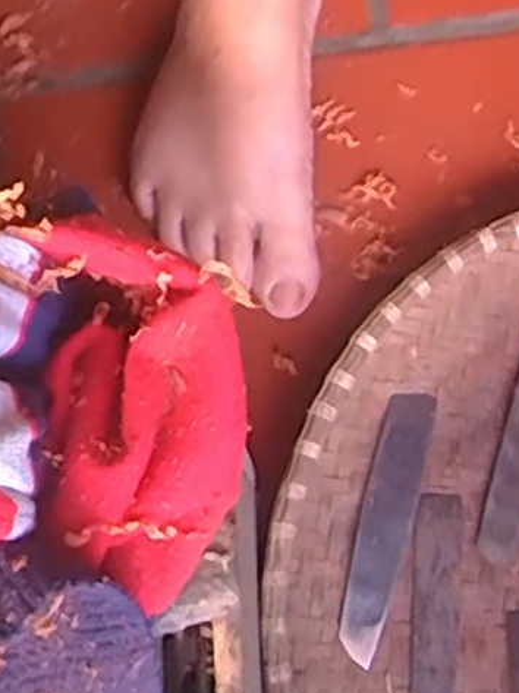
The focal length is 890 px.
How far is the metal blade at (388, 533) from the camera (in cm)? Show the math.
Opposite edges: (418, 393), (352, 661)
Real size ~ 11.6 cm
Size in the image = sqrt((418 - 352)**2 + (661 - 393)**2) = 276 px
Depth = focal length * real size / size in the image = 890 * 11.6 / 276 = 37.4 cm
